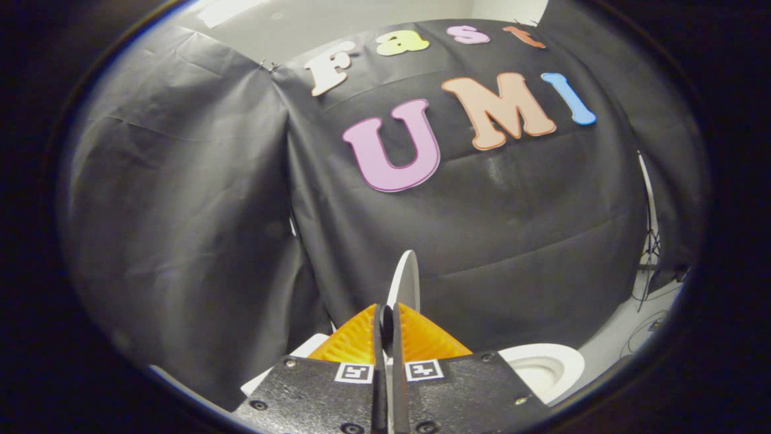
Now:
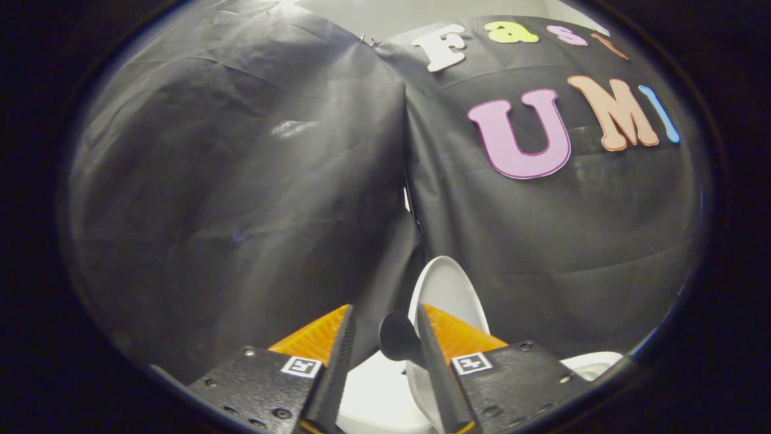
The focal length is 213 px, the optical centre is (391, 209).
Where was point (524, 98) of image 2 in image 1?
[394, 112]
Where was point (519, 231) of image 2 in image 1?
[394, 242]
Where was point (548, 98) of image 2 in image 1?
[418, 108]
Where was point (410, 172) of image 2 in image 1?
[291, 200]
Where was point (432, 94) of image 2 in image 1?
[315, 119]
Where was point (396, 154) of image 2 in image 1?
[275, 185]
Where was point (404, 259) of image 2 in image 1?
[292, 278]
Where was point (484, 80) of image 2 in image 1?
[359, 99]
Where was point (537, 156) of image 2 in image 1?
[407, 168]
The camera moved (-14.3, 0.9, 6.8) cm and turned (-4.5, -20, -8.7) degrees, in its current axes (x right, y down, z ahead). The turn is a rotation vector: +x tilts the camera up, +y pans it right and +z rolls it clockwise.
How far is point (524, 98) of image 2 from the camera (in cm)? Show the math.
Match in image 1: (394, 112)
Lens distortion: too large to triangulate
Estimated depth: about 49.0 cm
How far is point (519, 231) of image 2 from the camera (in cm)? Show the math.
Match in image 1: (394, 242)
Lens distortion: too large to triangulate
Estimated depth: about 48.9 cm
